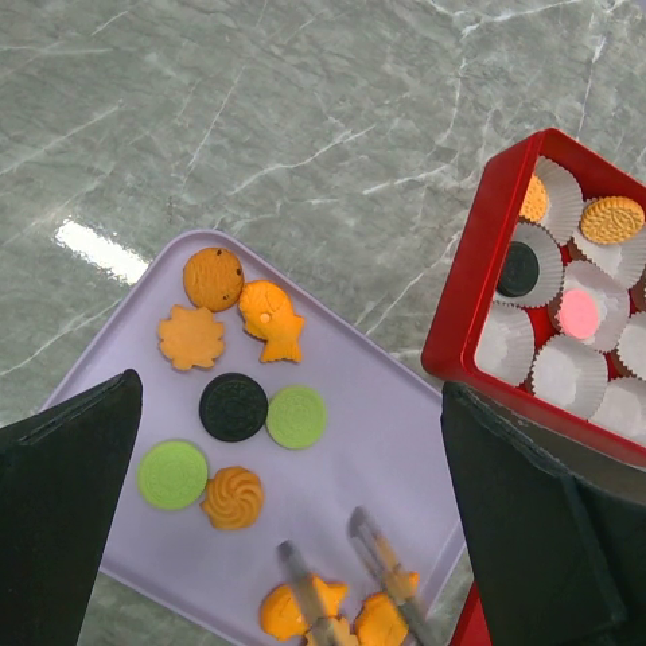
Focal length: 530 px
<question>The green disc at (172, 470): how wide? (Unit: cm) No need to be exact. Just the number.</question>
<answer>4</answer>
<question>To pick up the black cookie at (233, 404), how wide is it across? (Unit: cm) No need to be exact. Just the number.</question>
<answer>4</answer>
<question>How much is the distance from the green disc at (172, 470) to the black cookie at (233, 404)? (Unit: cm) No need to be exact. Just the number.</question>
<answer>6</answer>
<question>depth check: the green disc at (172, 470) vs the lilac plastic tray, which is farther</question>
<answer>lilac plastic tray</answer>
